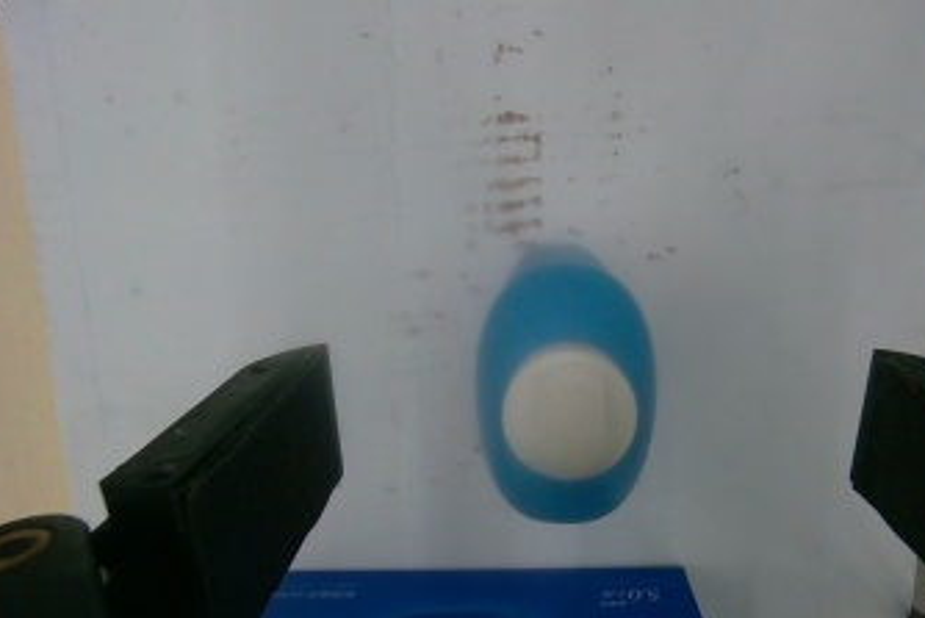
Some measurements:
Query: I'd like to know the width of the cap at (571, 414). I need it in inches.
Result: 1.3 in
